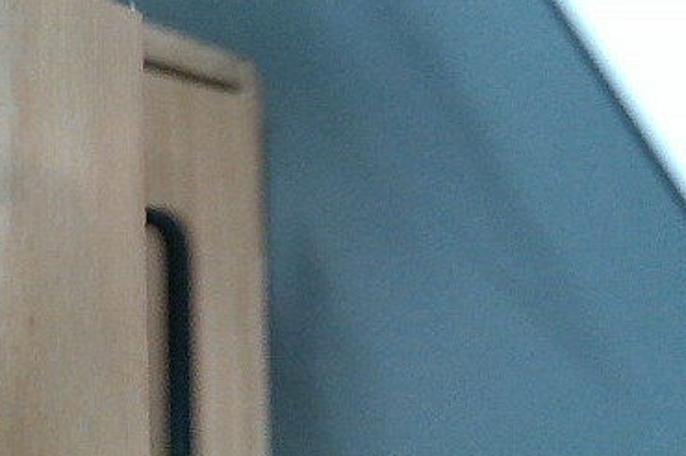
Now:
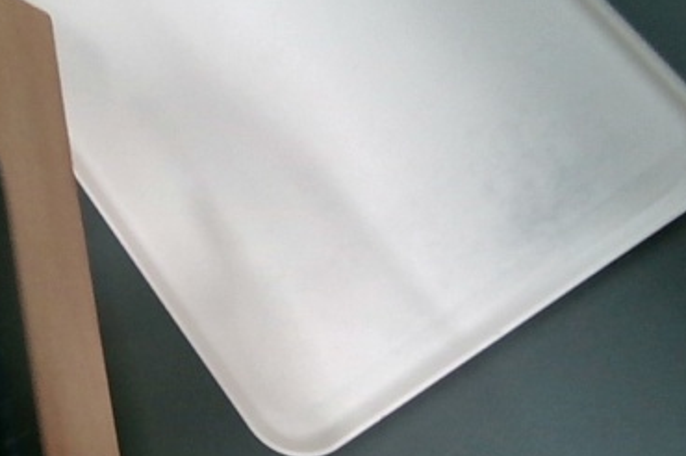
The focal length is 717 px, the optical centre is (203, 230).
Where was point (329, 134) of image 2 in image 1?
out of view
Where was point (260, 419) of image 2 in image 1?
out of view
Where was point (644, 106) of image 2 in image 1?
out of view
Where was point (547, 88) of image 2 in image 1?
out of view
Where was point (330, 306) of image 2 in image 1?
out of view
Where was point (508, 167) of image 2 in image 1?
out of view
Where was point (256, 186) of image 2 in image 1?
out of view
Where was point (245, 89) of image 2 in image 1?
out of view
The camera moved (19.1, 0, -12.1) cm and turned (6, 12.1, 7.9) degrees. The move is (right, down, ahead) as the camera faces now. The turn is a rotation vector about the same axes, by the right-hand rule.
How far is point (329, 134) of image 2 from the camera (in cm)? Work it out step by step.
Match in image 1: out of view, so can't triangulate
Depth by eye ≈ 39.5 cm
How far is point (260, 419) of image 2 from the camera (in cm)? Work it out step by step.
Match in image 1: out of view, so can't triangulate
Depth by eye ≈ 40.6 cm
